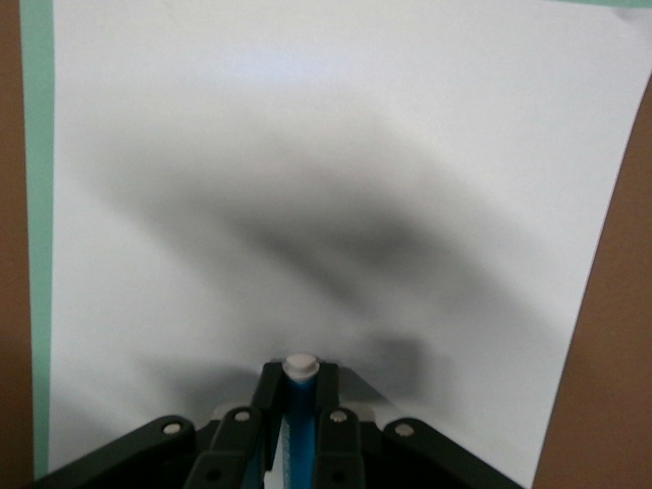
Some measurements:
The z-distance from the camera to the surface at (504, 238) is 15 centimetres.
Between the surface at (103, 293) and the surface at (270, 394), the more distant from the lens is the surface at (103, 293).
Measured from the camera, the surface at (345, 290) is 16 centimetres away.
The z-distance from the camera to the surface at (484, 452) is 17 centimetres.
